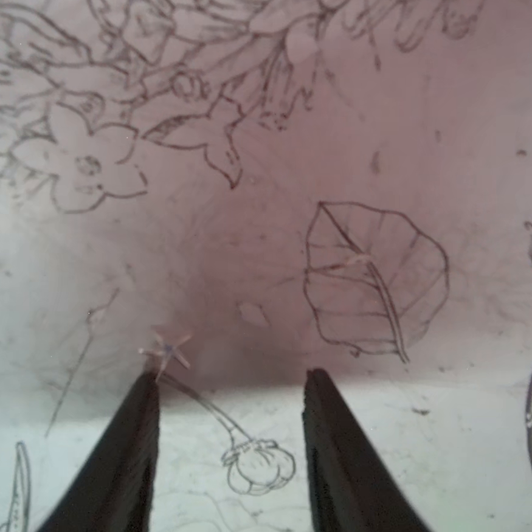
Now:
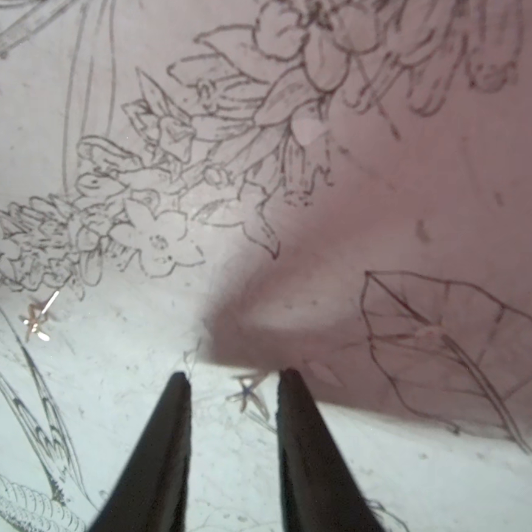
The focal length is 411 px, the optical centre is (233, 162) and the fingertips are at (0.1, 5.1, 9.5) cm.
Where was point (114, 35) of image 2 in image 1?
out of view
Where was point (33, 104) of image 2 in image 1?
out of view
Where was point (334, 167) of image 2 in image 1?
[317, 91]
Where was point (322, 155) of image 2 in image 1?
[308, 77]
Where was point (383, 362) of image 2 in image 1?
[313, 294]
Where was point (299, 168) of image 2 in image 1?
[282, 87]
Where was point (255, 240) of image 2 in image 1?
[215, 166]
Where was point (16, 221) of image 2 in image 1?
out of view
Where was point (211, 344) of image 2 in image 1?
[130, 296]
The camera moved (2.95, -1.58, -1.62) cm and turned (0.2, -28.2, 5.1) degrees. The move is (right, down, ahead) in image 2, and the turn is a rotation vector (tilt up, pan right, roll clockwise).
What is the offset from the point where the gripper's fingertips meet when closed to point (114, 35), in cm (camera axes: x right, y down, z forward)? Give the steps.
Match in image 1: out of view, so can't triangulate
Estimated depth ≈ 8.0 cm
Right of the camera ≈ -2.3 cm
Down from the camera ≈ -2.3 cm
Offset = (right, down, depth) − fingertips = (-2.3, -2.3, 8.0) − (0.1, 5.1, 9.5) = (-2.4, -7.4, -1.5) cm
If I closed now, would that point be between the fingertips? no
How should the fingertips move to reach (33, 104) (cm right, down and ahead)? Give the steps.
Match in image 1: out of view, so can't triangulate
Estimated depth ≈ 9.2 cm
Right of the camera = (x − centre x) × depth / focal length = (33 − 233) × 9.2 / 411 = -4.5 cm
Down from the camera = (y − centre y) × depth / focal length = (104 − 162) × 9.2 / 411 = -1.3 cm
Offset = (right, down, depth) − fingertips = (-4.5, -1.3, 9.2) − (0.1, 5.1, 9.5) = (-4.6, -6.4, -0.3) cm
If I closed now, would that point be between the fingertips? no
